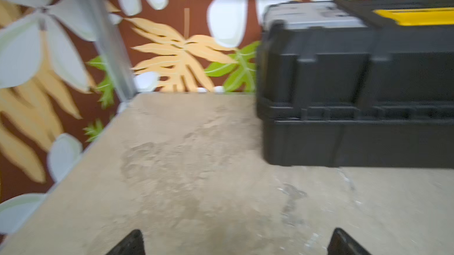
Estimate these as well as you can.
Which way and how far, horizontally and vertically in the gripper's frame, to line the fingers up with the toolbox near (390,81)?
right by 6.2 in / up by 1.4 in

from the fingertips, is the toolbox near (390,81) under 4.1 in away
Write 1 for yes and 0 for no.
0

